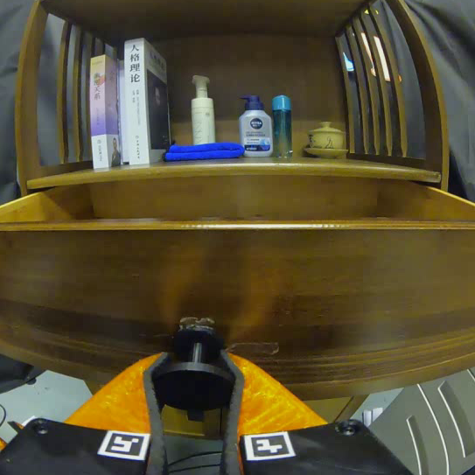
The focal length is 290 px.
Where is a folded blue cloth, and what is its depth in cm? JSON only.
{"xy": [204, 150], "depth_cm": 45.3}
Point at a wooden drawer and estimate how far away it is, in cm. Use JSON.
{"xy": [239, 277], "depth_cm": 12.4}
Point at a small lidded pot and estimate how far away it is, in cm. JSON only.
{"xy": [324, 139], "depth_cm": 46.7}
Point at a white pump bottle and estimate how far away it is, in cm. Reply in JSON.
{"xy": [202, 110], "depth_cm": 47.8}
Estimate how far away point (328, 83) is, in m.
0.503
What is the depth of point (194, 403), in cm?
10.6
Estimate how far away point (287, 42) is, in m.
0.475
